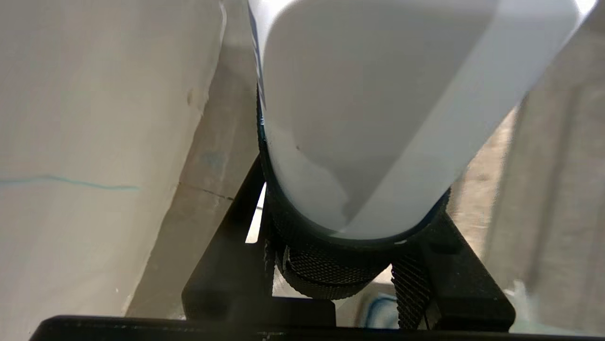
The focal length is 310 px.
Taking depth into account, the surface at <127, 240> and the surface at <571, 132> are 51 cm apart.
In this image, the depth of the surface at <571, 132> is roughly 35 cm.
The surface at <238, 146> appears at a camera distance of 37 cm.
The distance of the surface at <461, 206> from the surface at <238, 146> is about 26 cm.
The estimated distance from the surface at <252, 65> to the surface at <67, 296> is 30 cm.
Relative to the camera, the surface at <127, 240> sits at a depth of 30 cm.
